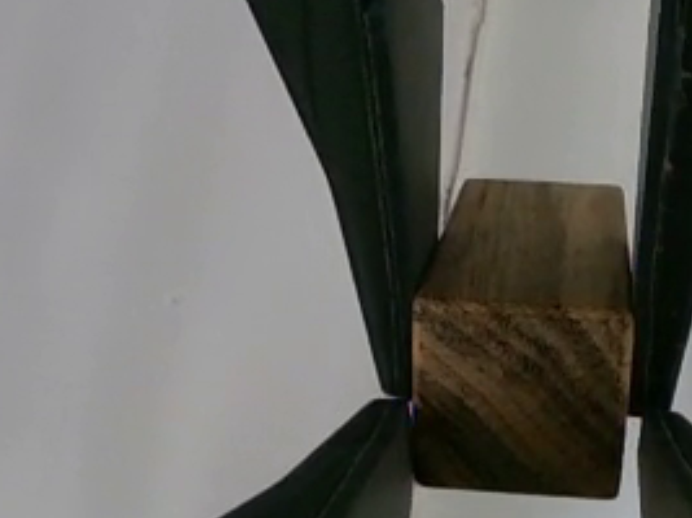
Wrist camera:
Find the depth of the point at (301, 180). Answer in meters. 0.501 meters
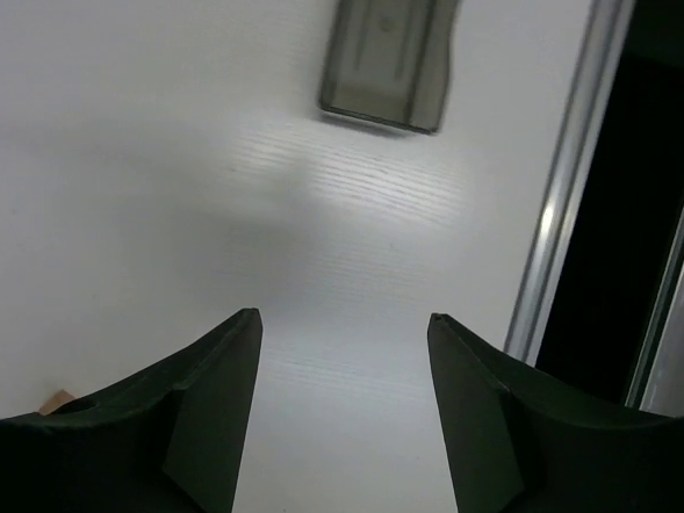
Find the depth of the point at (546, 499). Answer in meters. 0.063 meters
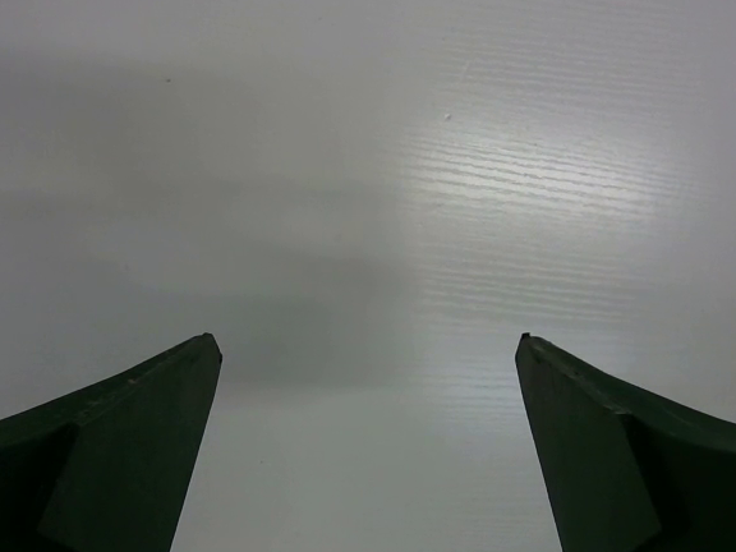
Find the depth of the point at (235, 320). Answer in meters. 0.231 meters
